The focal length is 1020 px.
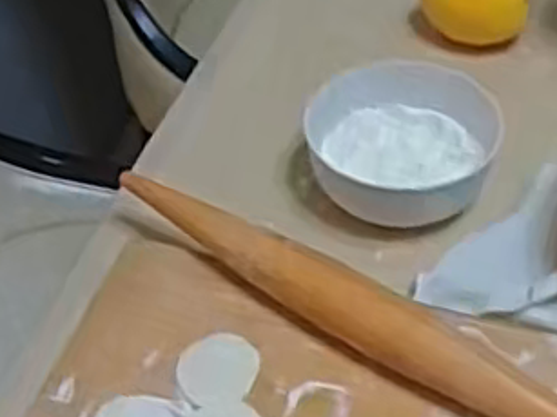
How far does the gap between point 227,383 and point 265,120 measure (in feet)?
0.870

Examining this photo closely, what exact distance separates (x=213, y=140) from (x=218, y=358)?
0.205 m

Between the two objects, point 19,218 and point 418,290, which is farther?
point 19,218

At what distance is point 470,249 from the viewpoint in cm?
56.4

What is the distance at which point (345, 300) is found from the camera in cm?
49.7

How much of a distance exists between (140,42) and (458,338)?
0.698m

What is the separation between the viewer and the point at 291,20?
95.2 cm

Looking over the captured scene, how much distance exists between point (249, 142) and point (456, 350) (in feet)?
0.833

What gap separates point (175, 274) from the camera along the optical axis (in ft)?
1.789

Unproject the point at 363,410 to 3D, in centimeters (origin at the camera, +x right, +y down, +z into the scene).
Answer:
(4.0, 9.4, 48.2)

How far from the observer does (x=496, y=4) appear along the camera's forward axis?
67.2cm

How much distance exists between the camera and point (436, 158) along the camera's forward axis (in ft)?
2.011

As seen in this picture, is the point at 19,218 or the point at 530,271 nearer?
the point at 530,271

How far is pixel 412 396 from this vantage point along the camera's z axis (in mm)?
487

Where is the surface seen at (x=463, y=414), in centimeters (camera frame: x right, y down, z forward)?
(8.6, 9.5, 47.9)

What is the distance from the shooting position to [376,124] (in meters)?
0.623

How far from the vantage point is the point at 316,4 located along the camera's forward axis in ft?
3.138

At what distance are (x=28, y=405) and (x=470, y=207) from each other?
10.51 inches

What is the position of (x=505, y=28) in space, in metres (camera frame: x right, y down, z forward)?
(0.153, -0.122, 0.680)

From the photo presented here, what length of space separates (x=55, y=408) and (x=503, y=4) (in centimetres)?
39.0
